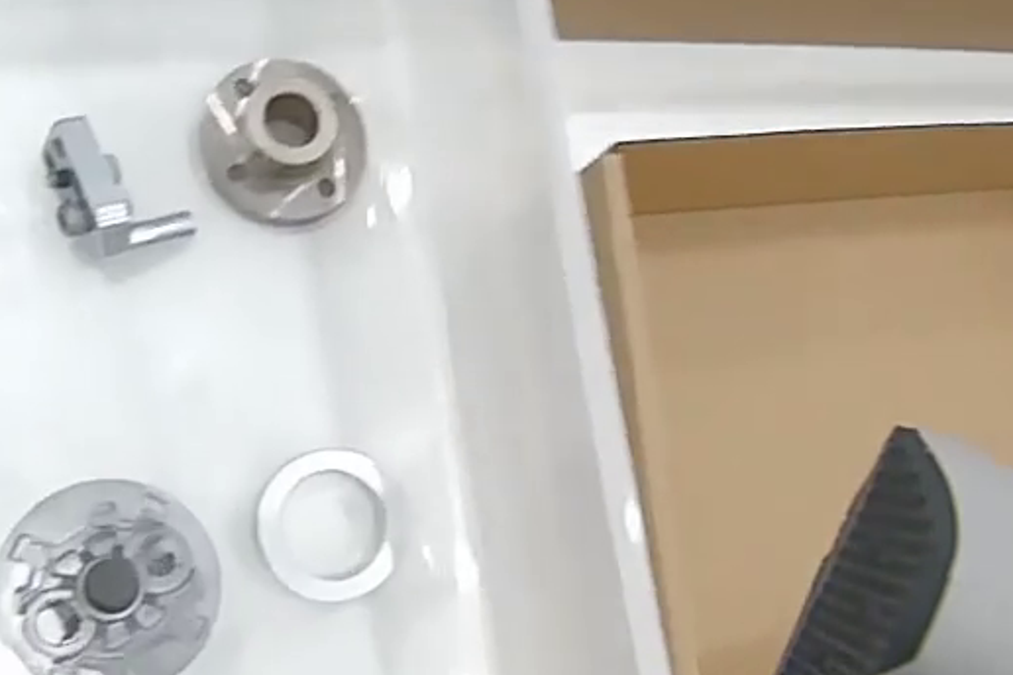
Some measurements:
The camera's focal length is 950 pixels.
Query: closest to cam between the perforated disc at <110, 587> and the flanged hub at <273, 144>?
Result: perforated disc
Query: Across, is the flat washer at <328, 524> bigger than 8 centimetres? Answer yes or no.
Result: no
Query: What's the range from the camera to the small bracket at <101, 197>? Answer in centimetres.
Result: 28.7
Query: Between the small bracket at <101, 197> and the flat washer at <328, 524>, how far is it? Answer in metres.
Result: 0.127
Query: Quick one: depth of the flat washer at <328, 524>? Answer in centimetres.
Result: 31.8
